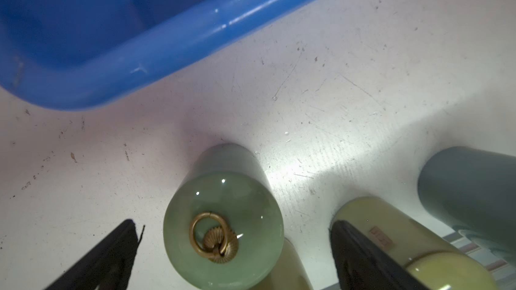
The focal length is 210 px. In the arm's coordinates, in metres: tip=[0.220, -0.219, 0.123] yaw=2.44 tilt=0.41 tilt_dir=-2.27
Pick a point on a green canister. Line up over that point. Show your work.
Green canister: at (223, 222)
Going straight down, the gripper lands at: (233, 202)
Offset right in the picture ≈ -0.006 m
Offset up in the picture ≈ -0.009 m
Picture right, in the arm's axes = (cos(yaw), sin(yaw)) = (cos(2.44), sin(2.44)) = (-0.764, 0.645)
Picture up, in the arm's axes = (-sin(yaw), cos(yaw)) = (-0.645, -0.764)
Move = offset right × picture right + offset up × picture up = -0.006 × (-0.764, 0.645) + (-0.009) × (-0.645, -0.764) = (0.010, 0.003) m
Goal = tip + move = (0.220, -0.219) + (0.010, 0.003) = (0.230, -0.216) m
Distance to move = √(0.010² + 0.003²) = 0.010 m
Already lined up (within 0.02 m)? 0.010 < 0.02, so yes
